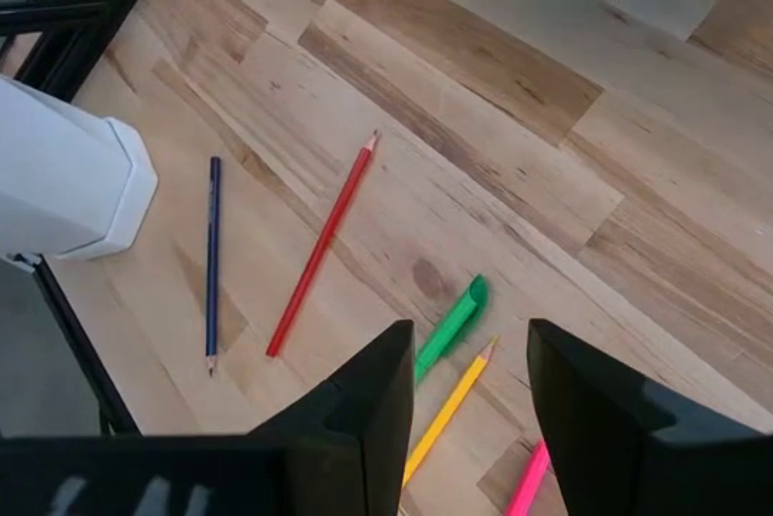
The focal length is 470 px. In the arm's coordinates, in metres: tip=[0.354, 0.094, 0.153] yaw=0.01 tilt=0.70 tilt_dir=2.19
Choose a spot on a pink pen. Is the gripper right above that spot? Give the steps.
Pink pen: pixel (527, 489)
Going straight down, the gripper lands at: (580, 347)
Gap right in the image ≈ -0.030 m
Gap up in the image ≈ -0.074 m
Image right, in the arm's axes = (cos(yaw), sin(yaw)) = (cos(0.01), sin(0.01)) = (1.000, 0.010)
Image up, in the arm's axes = (-sin(yaw), cos(yaw)) = (-0.010, 1.000)
Move = gap right * image right + gap up * image up = -0.030 * (1.000, 0.010) + (-0.074) * (-0.010, 1.000) = (-0.029, -0.074) m
New position = tip + move = (0.354, 0.094) + (-0.029, -0.074) = (0.325, 0.020) m
Length of the move = sqrt((-0.029)^2 + (-0.074)^2) = 0.079 m
Lined up (within 0.02 m)? 0.079 >= 0.02, so no
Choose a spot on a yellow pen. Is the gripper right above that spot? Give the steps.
Yellow pen: pixel (478, 364)
Going straight down, the gripper lands at: (580, 347)
Gap right in the image ≈ -0.056 m
Gap up in the image ≈ -0.009 m
Image right, in the arm's axes = (cos(yaw), sin(yaw)) = (cos(0.01), sin(0.01)) = (1.000, 0.010)
Image up, in the arm's axes = (-sin(yaw), cos(yaw)) = (-0.010, 1.000)
Move = gap right * image right + gap up * image up = -0.056 * (1.000, 0.010) + (-0.009) * (-0.010, 1.000) = (-0.056, -0.010) m
New position = tip + move = (0.354, 0.094) + (-0.056, -0.010) = (0.298, 0.084) m
Length of the move = sqrt((-0.056)^2 + (-0.010)^2) = 0.057 m
Lined up (within 0.02 m)? 0.057 >= 0.02, so no
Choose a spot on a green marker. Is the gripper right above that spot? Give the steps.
Green marker: pixel (457, 323)
Going straight down, the gripper lands at: (580, 347)
Gap right in the image ≈ -0.066 m
Gap up in the image ≈ 0.014 m
Image right, in the arm's axes = (cos(yaw), sin(yaw)) = (cos(0.01), sin(0.01)) = (1.000, 0.010)
Image up, in the arm's axes = (-sin(yaw), cos(yaw)) = (-0.010, 1.000)
Move = gap right * image right + gap up * image up = -0.066 * (1.000, 0.010) + 0.014 * (-0.010, 1.000) = (-0.066, 0.013) m
New position = tip + move = (0.354, 0.094) + (-0.066, 0.013) = (0.288, 0.107) m
Length of the move = sqrt((-0.066)^2 + 0.013^2) = 0.067 m
Lined up (within 0.02 m)? 0.067 >= 0.02, so no
